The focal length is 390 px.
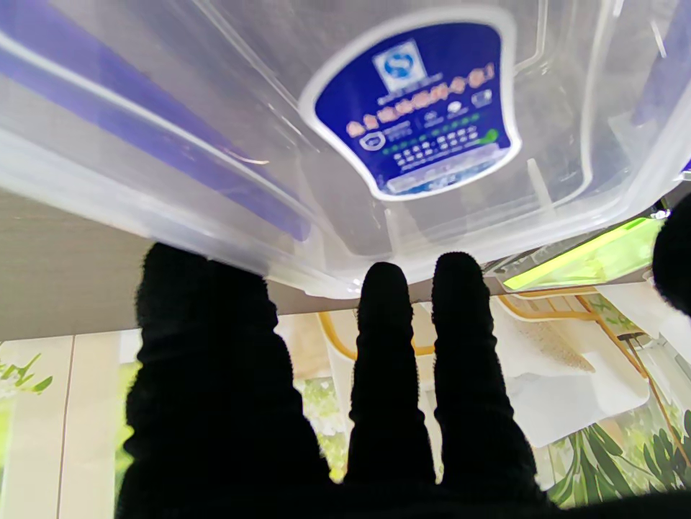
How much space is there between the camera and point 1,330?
1.080ft

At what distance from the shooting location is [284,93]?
15.2cm

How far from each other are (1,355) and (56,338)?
0.135ft

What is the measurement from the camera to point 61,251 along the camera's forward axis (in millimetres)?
231

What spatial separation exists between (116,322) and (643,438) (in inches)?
26.32

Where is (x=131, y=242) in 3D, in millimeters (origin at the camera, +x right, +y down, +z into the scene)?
(-128, -10, 238)

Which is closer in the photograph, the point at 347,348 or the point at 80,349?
the point at 80,349

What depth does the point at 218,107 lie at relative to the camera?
0.140 meters

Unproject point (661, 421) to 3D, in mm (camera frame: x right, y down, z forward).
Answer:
(456, 233, 552)

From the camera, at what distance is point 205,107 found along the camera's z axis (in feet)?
0.450

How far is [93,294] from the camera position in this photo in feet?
0.979

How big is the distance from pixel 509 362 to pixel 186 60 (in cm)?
53.0

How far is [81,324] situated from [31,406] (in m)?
0.083

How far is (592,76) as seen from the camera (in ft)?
0.542

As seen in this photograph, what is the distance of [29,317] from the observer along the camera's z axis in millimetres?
316

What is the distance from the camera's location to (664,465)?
20.23 inches

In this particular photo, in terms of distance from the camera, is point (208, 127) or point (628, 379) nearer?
point (208, 127)

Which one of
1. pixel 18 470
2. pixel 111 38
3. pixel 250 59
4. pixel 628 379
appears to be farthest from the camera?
pixel 628 379

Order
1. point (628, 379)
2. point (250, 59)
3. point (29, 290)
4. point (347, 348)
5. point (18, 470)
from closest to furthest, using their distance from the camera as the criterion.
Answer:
point (250, 59)
point (29, 290)
point (18, 470)
point (347, 348)
point (628, 379)

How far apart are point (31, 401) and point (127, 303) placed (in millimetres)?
131

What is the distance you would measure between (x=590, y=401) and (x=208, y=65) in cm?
61.1

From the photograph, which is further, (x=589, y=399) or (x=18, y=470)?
(x=589, y=399)

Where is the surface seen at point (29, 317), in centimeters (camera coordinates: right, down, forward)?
(-25.0, 4.6, 31.5)
